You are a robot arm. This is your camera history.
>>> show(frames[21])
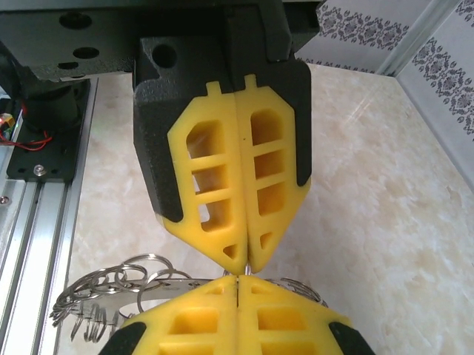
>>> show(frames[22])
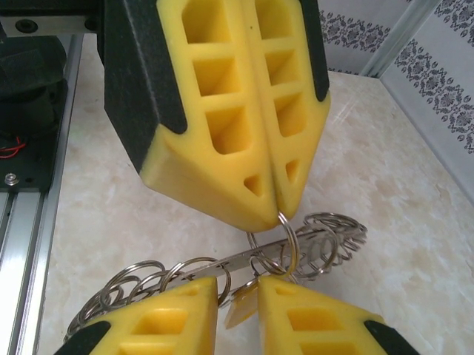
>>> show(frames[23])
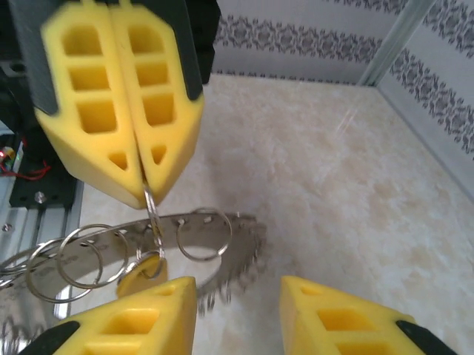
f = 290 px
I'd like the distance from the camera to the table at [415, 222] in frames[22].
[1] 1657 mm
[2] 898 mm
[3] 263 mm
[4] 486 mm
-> [4] 486 mm
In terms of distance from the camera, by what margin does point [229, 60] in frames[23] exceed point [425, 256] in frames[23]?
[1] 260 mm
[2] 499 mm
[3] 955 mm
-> [1] 260 mm
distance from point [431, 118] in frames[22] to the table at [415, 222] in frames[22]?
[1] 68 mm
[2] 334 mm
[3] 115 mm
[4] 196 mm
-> [2] 334 mm
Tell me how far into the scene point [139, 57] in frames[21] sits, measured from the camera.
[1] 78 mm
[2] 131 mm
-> [1] 78 mm
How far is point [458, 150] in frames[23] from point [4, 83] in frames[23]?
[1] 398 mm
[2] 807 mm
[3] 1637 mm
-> [2] 807 mm
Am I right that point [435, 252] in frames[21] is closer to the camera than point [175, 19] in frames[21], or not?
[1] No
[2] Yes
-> [1] No
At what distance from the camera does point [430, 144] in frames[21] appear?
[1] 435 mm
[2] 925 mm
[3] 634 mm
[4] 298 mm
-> [3] 634 mm
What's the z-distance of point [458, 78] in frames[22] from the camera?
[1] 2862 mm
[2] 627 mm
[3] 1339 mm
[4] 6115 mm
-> [2] 627 mm
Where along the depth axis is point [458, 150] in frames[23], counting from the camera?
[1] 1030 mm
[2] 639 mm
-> [2] 639 mm
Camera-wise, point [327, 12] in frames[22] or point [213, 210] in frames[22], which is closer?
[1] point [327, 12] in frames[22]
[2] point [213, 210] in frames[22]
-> [2] point [213, 210] in frames[22]
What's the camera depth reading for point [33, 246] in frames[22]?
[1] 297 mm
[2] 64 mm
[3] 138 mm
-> [1] 297 mm
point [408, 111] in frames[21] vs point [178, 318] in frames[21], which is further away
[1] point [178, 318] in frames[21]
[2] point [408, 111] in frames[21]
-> [2] point [408, 111] in frames[21]
